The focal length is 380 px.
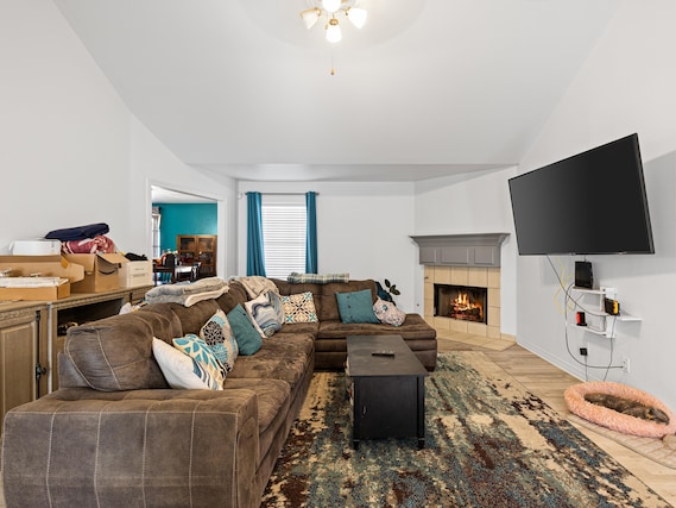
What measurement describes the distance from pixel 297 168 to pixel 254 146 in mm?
681

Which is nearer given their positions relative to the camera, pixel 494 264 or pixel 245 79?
pixel 245 79

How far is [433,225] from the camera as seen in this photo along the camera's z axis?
5.78 metres

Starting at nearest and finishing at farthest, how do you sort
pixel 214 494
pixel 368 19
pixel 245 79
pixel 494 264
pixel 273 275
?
pixel 214 494 → pixel 368 19 → pixel 245 79 → pixel 494 264 → pixel 273 275

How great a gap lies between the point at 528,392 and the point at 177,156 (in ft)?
14.8

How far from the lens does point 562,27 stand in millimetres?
3109

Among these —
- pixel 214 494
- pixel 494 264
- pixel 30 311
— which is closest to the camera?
pixel 214 494

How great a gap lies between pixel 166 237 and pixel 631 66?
9210 mm

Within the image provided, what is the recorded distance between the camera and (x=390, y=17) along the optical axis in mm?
2986

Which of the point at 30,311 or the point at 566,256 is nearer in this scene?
the point at 30,311

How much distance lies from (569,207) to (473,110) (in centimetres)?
144

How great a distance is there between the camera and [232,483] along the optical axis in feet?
4.76

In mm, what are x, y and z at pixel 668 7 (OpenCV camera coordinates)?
(2288, -1702, 2533)

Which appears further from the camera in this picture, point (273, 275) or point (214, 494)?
point (273, 275)

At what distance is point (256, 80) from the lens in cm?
365

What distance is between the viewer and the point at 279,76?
3626 millimetres

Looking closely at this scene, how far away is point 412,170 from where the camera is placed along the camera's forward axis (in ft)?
16.6

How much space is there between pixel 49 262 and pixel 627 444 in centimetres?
396

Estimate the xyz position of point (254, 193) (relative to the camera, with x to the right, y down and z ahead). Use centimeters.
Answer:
(-129, -95, 598)

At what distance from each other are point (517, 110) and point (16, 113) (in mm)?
4275

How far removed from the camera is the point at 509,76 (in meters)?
3.51

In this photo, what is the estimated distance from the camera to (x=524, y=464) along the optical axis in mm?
2095

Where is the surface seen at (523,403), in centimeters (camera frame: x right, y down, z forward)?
(145, 117, 291)
